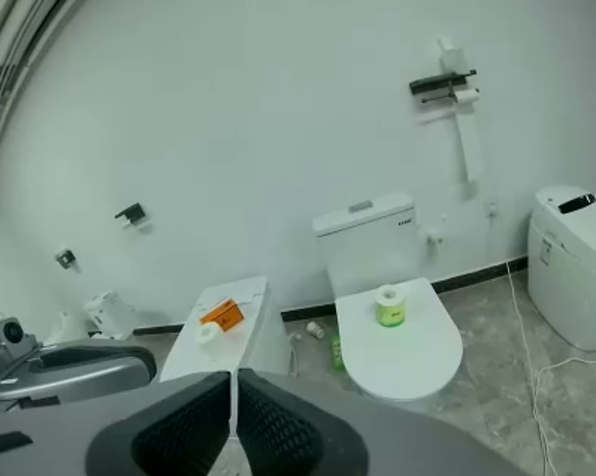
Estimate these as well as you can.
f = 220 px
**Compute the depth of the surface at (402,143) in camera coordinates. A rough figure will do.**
From where the picture was taken, the surface at (402,143) is about 39 in away.

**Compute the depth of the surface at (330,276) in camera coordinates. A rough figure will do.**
From where the picture was taken, the surface at (330,276) is about 35 in away.

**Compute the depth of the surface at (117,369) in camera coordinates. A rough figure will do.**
From where the picture was taken, the surface at (117,369) is about 4 in away.

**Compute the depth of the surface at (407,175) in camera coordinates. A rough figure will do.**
From where the picture was taken, the surface at (407,175) is about 41 in away.

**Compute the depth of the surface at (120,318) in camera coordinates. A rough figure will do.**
From where the picture was taken, the surface at (120,318) is about 47 in away.

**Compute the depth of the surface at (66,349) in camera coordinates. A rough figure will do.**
From where the picture was taken, the surface at (66,349) is about 4 in away.

